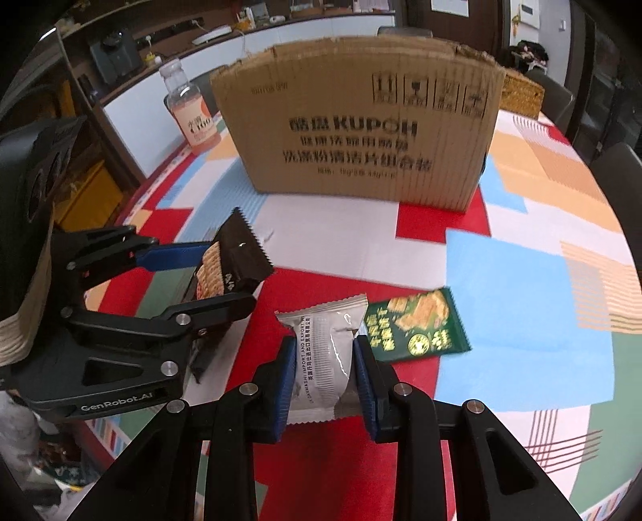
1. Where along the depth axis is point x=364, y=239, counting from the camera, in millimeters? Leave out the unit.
215
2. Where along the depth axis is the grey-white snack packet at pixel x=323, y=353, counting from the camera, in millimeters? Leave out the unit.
109
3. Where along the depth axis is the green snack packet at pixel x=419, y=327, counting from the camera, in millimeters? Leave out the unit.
160
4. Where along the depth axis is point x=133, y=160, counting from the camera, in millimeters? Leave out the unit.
689
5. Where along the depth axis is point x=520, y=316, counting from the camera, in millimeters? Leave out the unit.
155
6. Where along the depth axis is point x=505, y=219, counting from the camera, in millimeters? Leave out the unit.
204
